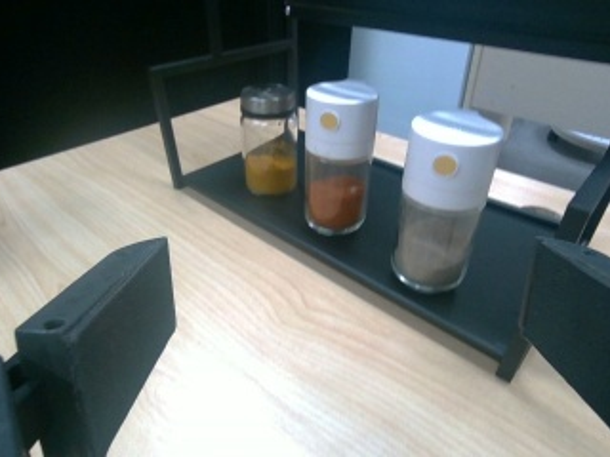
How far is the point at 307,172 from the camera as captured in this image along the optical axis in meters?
0.374

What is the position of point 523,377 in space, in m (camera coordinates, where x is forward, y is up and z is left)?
(0.285, -0.105, -0.152)

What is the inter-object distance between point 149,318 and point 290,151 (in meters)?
0.376

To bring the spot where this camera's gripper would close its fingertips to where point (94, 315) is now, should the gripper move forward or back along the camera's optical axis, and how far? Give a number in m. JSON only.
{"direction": "back", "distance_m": 0.045}

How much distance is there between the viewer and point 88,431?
6.5 cm

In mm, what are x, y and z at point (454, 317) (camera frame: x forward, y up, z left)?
(312, -67, -113)

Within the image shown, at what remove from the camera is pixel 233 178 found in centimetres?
50.2

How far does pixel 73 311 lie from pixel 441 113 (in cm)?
28.8

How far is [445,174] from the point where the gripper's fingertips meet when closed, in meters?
0.182

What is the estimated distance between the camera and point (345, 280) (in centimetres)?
37.0

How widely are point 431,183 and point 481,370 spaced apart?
138 mm

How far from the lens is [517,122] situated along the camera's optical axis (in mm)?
2421

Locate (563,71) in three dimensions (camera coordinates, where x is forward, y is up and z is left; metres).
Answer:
(1.395, 0.539, -0.885)

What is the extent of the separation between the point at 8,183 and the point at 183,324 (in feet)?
1.168

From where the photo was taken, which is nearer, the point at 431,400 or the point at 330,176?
the point at 431,400

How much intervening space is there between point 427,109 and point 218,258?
1618mm

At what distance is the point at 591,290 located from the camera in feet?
0.252

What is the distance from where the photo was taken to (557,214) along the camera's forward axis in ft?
1.514

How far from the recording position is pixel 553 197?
0.504 metres

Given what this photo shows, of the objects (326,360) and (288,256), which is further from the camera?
(288,256)

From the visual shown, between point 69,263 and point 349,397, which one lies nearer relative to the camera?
point 349,397

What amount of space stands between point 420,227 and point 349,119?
10.1cm

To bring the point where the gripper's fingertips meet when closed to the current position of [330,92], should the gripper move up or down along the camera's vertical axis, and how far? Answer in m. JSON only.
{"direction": "up", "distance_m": 0.118}

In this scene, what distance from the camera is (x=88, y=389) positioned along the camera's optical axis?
0.065 metres

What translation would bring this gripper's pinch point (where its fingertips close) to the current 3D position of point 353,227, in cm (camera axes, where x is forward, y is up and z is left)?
(28.2, 0.8, -3.5)
